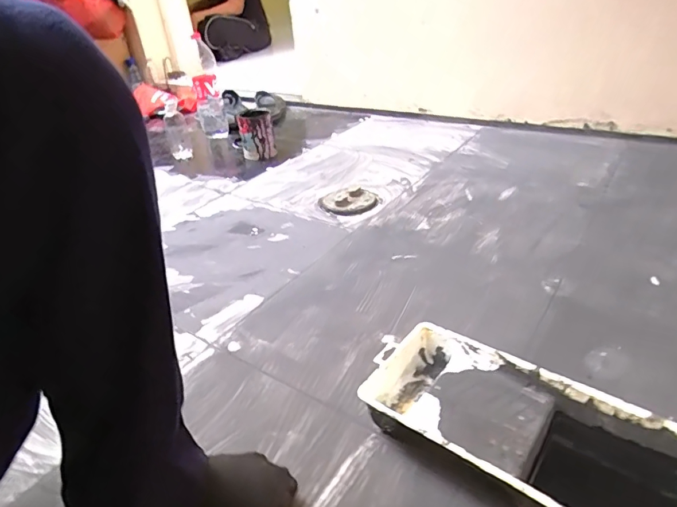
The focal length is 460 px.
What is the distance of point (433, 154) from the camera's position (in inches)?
56.11

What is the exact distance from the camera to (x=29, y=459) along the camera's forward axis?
57.0 cm

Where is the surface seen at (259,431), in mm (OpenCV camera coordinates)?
(-100, 224, 579)

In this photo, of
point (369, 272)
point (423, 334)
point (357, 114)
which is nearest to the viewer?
point (423, 334)

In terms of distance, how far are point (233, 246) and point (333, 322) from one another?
1.217 feet

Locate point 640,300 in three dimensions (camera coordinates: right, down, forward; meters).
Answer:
(0.500, 0.077, 0.758)

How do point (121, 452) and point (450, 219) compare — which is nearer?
point (121, 452)

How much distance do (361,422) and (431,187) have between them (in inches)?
29.84

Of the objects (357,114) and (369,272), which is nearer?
(369,272)

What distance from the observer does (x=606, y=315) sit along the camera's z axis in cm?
73.2

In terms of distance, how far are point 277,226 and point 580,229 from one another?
65.9 centimetres

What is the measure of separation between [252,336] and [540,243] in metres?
0.591

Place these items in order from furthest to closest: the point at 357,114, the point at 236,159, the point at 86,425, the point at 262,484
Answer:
the point at 357,114, the point at 236,159, the point at 262,484, the point at 86,425

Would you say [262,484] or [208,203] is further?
[208,203]

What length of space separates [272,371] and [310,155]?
98.5cm

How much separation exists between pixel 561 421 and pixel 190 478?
43.2 centimetres

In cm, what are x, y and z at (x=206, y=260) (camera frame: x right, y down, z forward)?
(-27.9, 1.4, 96.6)

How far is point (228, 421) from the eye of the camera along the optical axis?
594 millimetres

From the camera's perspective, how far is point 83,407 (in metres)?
0.422

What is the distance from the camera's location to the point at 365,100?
226.5 centimetres

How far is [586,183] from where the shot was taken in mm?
1142

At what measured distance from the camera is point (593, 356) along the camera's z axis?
2.144 feet

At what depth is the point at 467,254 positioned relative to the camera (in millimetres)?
892
